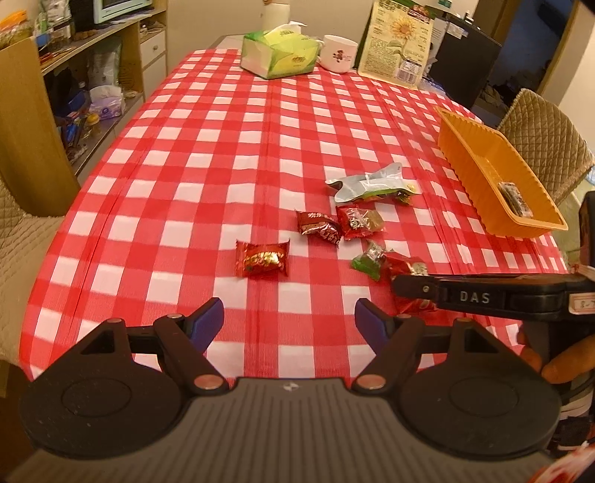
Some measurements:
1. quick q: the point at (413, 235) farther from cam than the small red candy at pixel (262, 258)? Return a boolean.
True
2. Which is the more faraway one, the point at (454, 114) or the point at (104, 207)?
The point at (454, 114)
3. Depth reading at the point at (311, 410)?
0.051 metres
